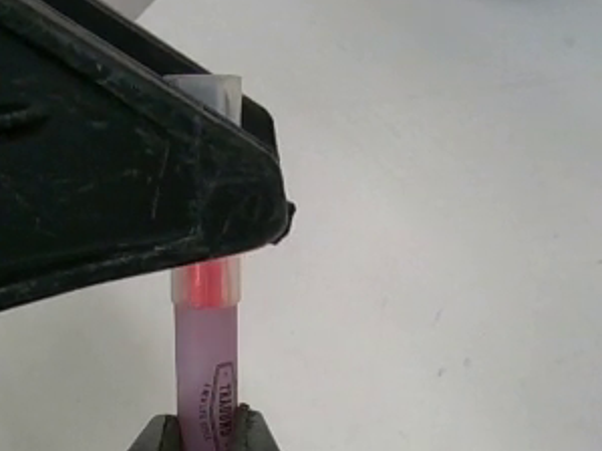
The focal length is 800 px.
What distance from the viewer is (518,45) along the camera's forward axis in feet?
1.334

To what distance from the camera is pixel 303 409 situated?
1.195 ft

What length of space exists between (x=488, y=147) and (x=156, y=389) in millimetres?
202

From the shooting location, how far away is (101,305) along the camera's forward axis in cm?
44.2

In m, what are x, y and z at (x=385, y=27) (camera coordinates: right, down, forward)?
(0.044, -0.105, 0.446)

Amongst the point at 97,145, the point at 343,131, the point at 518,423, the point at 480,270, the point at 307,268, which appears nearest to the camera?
the point at 97,145

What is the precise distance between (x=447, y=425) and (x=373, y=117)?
16.6 cm

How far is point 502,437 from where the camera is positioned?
0.324 meters

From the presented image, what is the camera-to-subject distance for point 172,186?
106mm

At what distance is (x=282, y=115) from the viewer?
450 mm

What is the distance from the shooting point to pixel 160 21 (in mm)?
525

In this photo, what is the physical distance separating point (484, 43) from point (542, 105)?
50 millimetres

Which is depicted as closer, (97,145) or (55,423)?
(97,145)

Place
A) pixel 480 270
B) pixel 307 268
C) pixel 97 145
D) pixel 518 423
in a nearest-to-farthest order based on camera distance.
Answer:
pixel 97 145 → pixel 518 423 → pixel 480 270 → pixel 307 268

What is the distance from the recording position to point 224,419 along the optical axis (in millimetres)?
136

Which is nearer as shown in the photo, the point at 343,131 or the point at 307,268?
the point at 307,268

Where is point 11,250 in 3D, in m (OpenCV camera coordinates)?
(-0.039, 0.003, 0.105)

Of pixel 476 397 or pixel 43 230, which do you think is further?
pixel 476 397

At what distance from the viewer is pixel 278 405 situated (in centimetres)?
37.1

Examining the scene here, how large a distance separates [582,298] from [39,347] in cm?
29.3

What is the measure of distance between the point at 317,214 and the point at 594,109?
5.35 inches

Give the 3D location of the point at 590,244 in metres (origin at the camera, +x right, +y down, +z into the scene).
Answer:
(0.122, 0.009, 0.347)

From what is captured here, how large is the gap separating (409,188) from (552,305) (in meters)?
0.092
